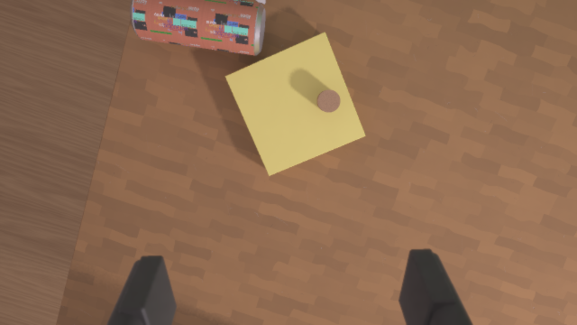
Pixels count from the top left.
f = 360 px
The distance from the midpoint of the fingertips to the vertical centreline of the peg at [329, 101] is 6 centimetres.
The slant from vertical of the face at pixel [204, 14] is 83°.
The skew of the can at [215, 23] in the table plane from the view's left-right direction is 8°.
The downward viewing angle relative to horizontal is 80°.
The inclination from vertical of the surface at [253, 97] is 90°.
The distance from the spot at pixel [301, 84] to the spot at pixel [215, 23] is 11 centimetres.
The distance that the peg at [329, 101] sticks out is 2 centimetres.
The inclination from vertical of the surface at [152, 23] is 64°.
